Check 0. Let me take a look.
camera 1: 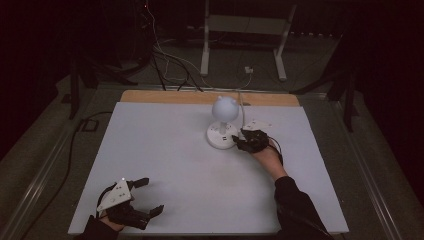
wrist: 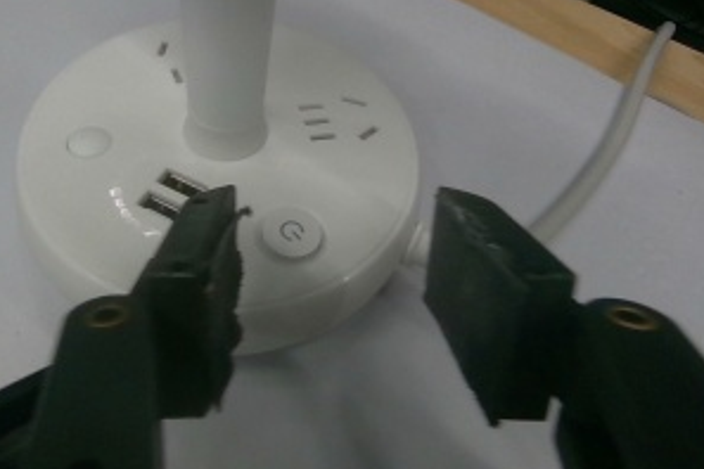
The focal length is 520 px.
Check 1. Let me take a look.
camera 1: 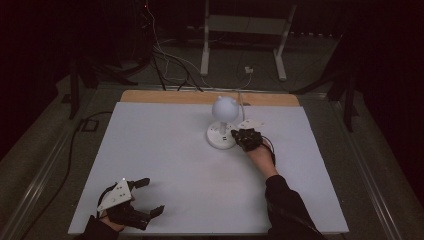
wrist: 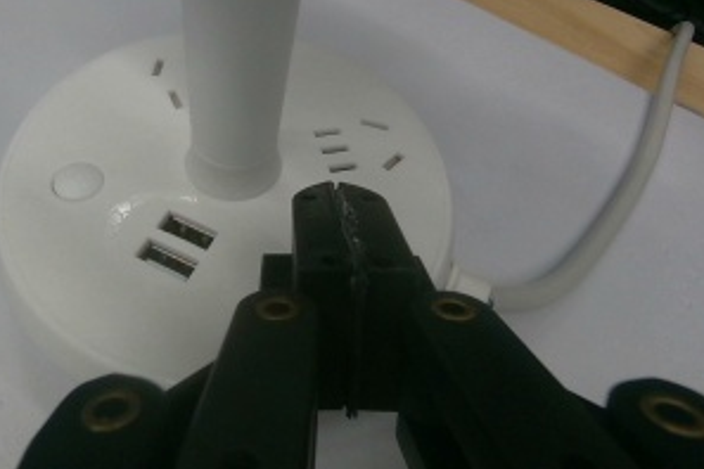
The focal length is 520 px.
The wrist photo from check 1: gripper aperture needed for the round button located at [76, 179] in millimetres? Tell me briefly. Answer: The round button located at [76, 179] is roughly 11 mm across.
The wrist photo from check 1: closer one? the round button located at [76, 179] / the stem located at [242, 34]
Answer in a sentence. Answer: Between the round button located at [76, 179] and the stem located at [242, 34], the one more in the foreground is the stem.
